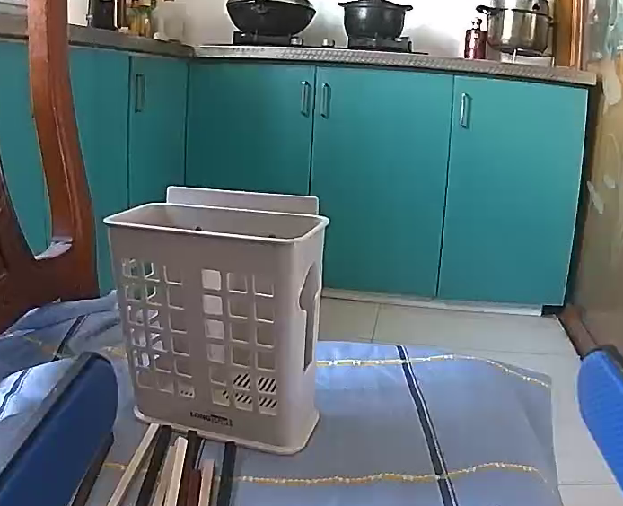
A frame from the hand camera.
Operator: Please tell me the depth of the spot at (401, 295) as seen from the camera.
Robot: 175 cm.
Operator: Is the distance from the camera to the spot at (325, 71) smaller than the distance from the camera to the spot at (181, 305)? Reply YES or NO.
Robot: NO.
Operator: Is the spot at (582, 476) further away from the camera than the spot at (611, 22)? Reply YES or NO.
Robot: NO.
Operator: Checking: how far is the spot at (420, 33) from my camera right now?
Robot: 196 cm.
Operator: How much distance separates the camera from the spot at (55, 162)?
Robot: 48 cm.
